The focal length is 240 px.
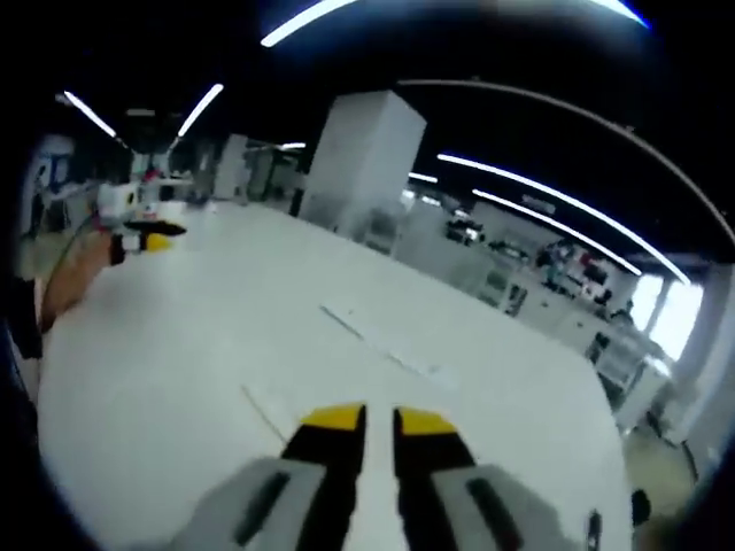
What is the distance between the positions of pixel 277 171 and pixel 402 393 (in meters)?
5.673

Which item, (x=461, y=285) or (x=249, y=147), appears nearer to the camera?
(x=461, y=285)

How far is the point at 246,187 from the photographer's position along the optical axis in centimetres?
468.9

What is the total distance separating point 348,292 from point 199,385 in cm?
42.6

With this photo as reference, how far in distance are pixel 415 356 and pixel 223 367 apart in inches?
12.14

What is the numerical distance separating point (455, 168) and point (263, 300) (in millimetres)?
6097

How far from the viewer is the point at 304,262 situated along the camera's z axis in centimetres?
70.9

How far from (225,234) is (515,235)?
213.22 inches

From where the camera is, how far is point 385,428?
0.249 metres

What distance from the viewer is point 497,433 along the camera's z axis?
26.8cm

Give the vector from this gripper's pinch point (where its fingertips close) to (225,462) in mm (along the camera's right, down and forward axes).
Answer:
(-146, 98, 17)

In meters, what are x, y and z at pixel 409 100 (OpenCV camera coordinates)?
(0.524, -3.011, 2.891)

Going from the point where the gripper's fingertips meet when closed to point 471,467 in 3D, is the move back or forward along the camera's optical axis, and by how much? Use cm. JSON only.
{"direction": "back", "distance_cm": 6.8}

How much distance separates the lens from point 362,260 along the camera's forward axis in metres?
0.924

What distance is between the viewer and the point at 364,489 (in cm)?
16.8

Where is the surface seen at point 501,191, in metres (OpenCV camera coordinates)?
(2.929, -2.355, 4.753)

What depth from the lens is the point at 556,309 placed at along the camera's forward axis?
1.778 metres

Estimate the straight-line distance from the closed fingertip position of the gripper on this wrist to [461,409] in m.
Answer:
0.242

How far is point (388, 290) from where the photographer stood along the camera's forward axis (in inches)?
27.25

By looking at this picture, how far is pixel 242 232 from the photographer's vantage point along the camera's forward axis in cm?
82.6

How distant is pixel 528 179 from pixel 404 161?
2507mm

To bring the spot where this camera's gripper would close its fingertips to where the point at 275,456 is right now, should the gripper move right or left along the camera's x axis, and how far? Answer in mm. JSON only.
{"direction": "left", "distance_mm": 106}

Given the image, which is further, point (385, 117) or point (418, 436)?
point (385, 117)

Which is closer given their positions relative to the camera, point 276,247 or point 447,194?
point 276,247

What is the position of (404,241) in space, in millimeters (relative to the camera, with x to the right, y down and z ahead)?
(148, -257, 1215)

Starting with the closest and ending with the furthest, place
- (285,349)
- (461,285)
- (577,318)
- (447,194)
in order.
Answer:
(285,349)
(461,285)
(577,318)
(447,194)

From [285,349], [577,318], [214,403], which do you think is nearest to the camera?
[214,403]
